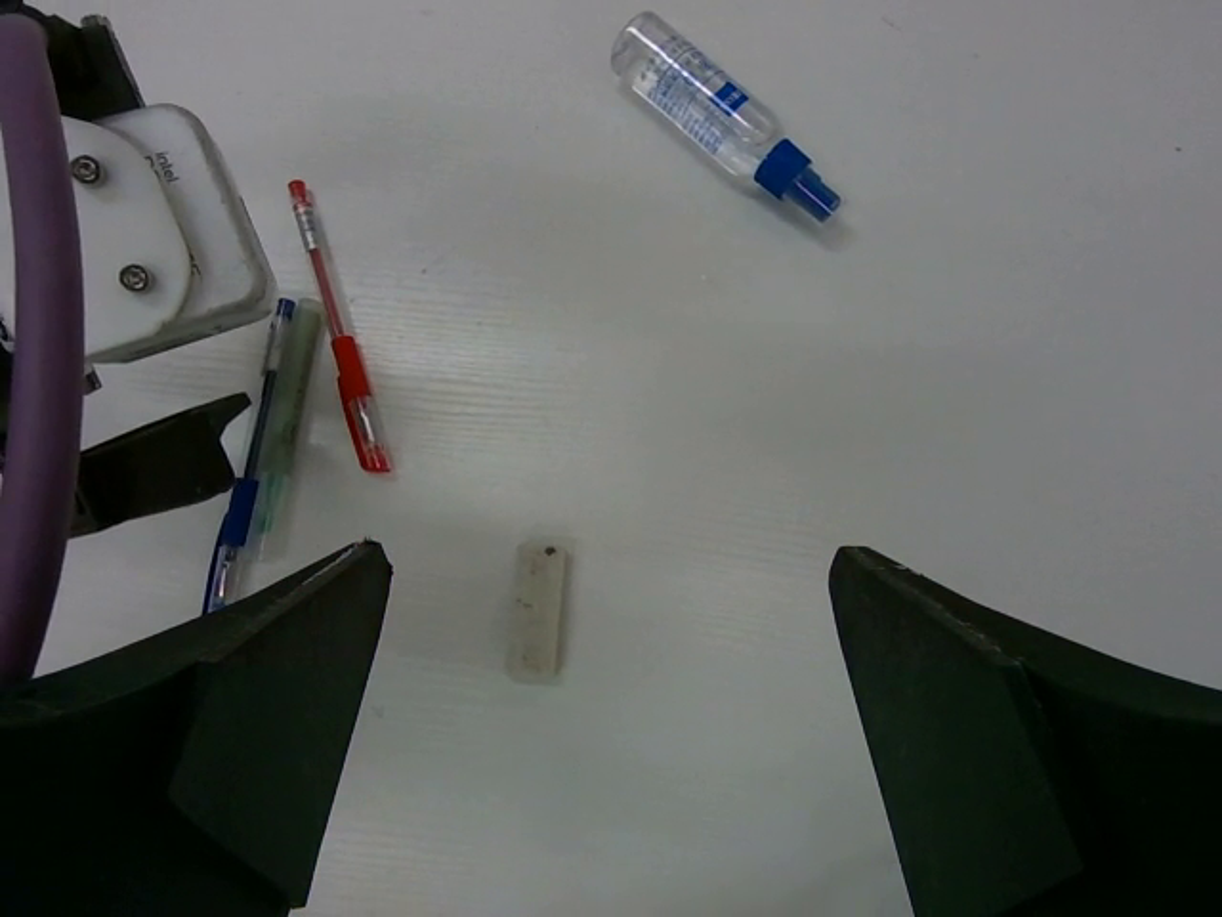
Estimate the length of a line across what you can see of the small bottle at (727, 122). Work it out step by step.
True size ≈ 3.0 cm
Edges: (705, 149), (750, 95)
Apparent size = √((750 - 705)² + (149 - 95)²) = 70 px
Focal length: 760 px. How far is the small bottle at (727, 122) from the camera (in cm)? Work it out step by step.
Distance = focal length · true size / apparent size = 760 · 3.0 / 70 = 32.6 cm
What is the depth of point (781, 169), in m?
0.334
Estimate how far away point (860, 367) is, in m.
0.339
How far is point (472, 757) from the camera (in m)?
0.305
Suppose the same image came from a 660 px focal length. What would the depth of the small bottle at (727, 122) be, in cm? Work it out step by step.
Distance = focal length · true size / apparent size = 660 · 3.0 / 70 = 28.3 cm
